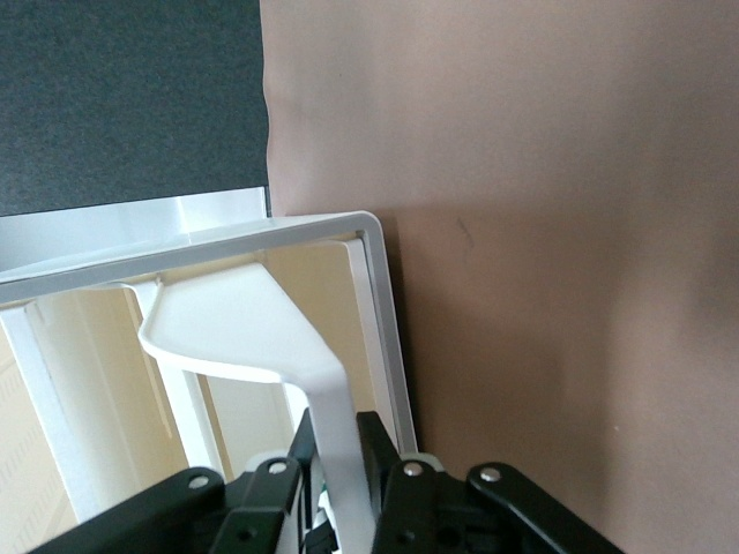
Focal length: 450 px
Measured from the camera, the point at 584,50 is 15.7 centimeters away.
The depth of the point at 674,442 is 15.3 centimeters.
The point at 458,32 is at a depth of 21.8 centimeters.
